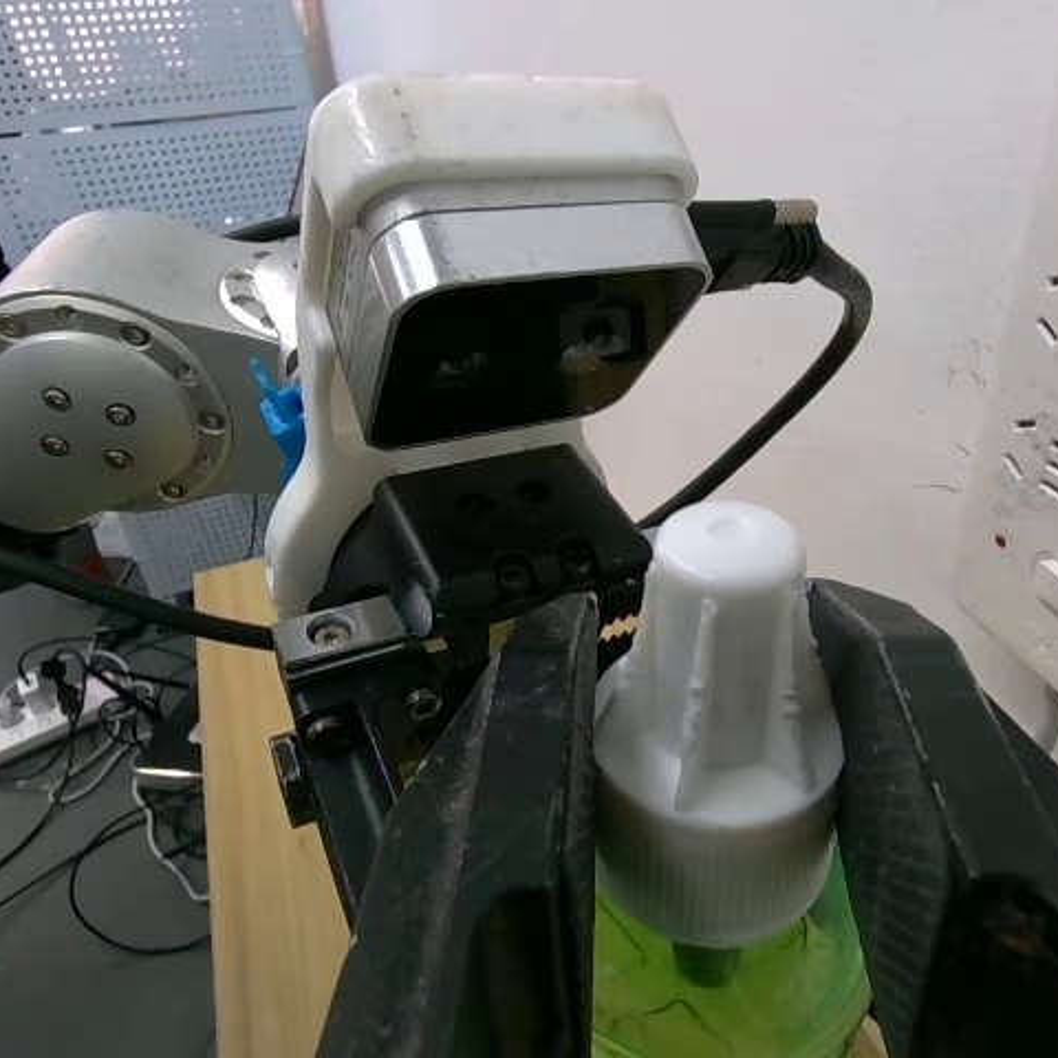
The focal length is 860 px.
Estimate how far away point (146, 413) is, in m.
0.191
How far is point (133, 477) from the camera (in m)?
0.202
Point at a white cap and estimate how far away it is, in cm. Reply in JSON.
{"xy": [715, 721], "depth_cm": 7.9}
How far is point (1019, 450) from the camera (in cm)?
25.1
